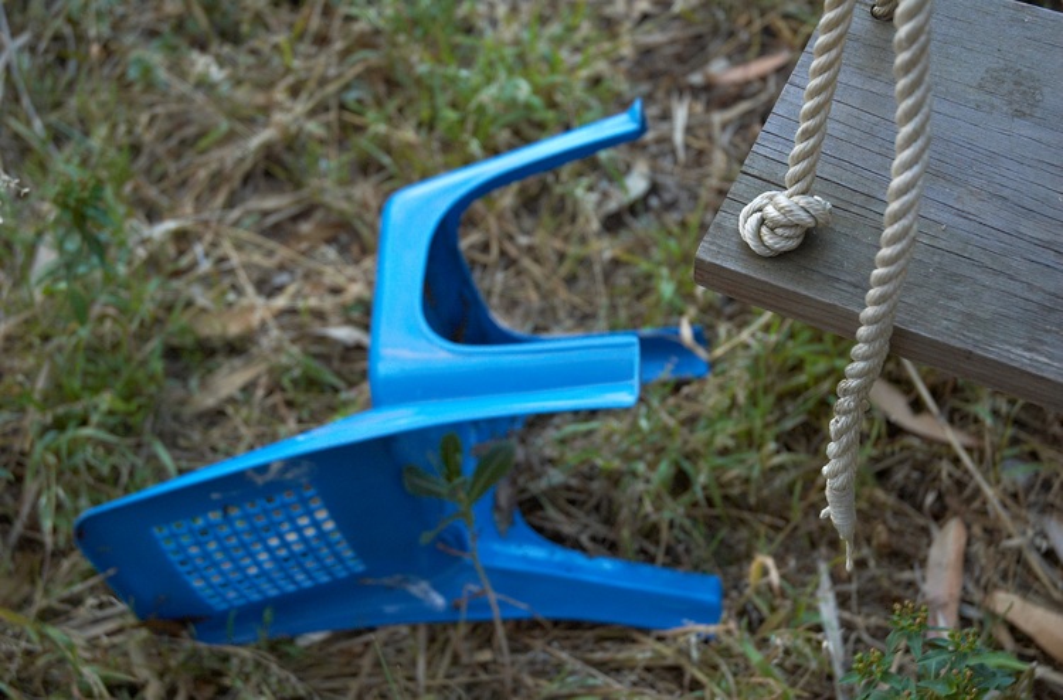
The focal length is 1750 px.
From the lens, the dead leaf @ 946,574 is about 4.3 ft away.
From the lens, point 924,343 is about 3.2 ft away.
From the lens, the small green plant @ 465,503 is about 3.9 ft away.
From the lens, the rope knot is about 3.2 ft away.
